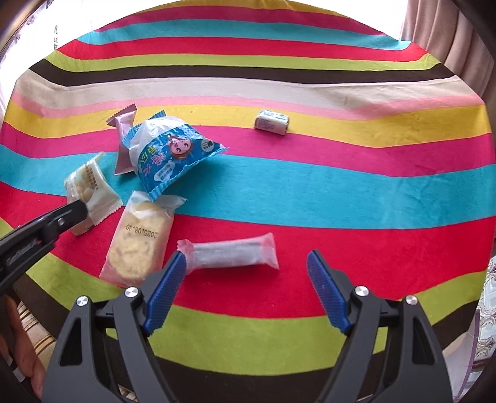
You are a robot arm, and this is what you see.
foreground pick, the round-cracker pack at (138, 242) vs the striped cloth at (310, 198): the round-cracker pack
